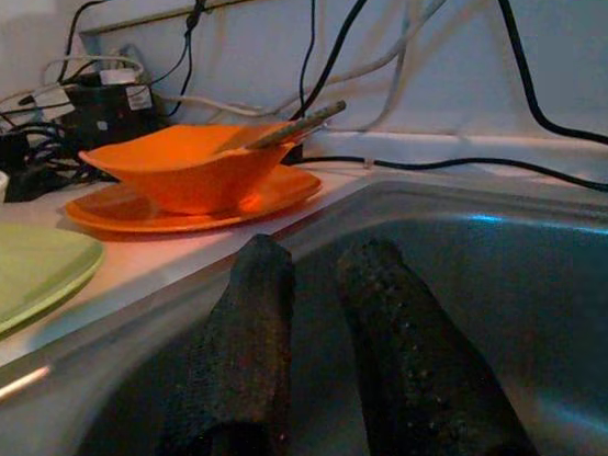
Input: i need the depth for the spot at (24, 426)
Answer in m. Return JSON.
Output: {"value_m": 0.166}
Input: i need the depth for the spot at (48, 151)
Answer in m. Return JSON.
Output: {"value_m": 0.569}
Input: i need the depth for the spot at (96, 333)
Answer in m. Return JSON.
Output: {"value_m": 0.221}
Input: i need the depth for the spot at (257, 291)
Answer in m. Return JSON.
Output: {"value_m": 0.078}
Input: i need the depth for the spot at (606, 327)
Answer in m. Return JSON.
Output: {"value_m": 0.313}
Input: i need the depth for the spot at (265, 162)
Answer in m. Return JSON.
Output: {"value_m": 0.344}
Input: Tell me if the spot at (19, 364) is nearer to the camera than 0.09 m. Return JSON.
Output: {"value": false}
